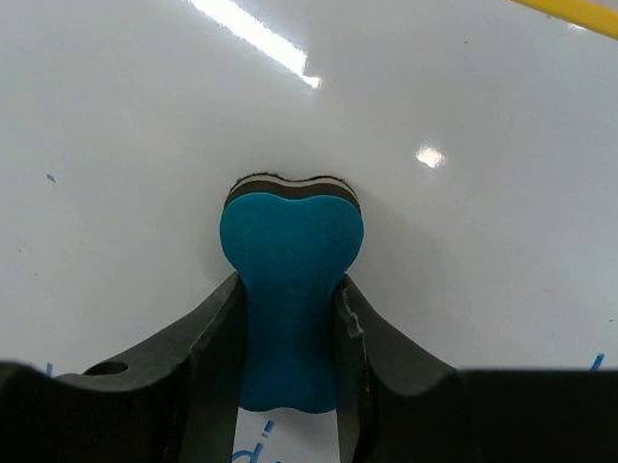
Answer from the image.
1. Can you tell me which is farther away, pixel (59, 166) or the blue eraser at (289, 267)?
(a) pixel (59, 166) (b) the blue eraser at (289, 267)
(a)
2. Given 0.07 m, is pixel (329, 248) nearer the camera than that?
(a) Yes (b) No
(b)
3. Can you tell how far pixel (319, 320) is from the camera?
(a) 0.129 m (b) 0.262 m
(a)
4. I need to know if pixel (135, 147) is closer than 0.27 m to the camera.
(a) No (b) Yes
(b)
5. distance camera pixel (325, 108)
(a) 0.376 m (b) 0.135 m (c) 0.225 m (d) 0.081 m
(b)
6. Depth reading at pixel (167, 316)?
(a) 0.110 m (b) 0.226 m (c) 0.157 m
(c)
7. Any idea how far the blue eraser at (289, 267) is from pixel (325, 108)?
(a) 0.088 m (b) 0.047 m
(b)
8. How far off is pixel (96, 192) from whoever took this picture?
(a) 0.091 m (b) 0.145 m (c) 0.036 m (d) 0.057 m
(b)
